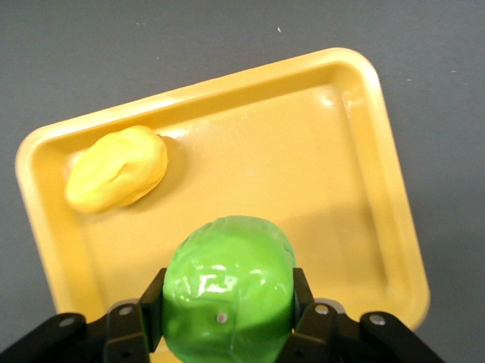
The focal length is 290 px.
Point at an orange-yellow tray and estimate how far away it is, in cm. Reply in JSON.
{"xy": [285, 143], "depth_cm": 29.0}
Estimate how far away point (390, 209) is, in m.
0.266
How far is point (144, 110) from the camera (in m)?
0.267
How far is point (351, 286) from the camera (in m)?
0.294
